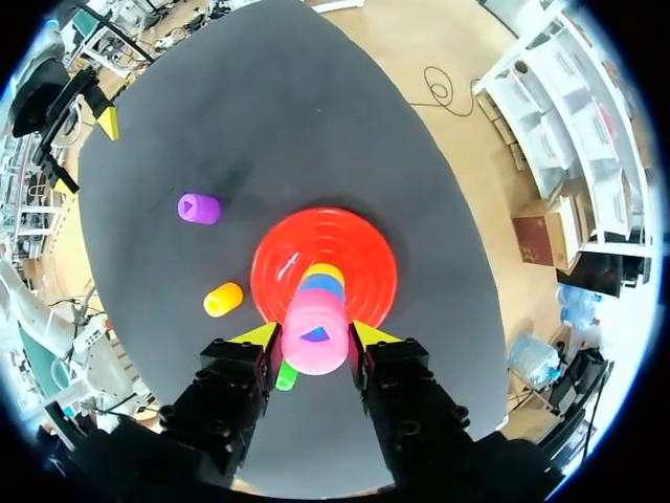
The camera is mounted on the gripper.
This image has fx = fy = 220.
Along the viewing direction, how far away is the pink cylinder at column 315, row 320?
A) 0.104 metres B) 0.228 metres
A) 0.104 metres
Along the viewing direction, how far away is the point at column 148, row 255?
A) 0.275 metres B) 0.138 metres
A) 0.275 metres
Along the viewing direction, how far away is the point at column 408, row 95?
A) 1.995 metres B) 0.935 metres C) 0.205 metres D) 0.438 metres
B) 0.935 metres
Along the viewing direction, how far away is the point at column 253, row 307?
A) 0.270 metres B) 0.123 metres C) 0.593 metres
A) 0.270 metres
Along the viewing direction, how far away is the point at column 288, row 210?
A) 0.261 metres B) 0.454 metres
A) 0.261 metres
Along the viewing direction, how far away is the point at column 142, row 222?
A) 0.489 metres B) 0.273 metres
B) 0.273 metres
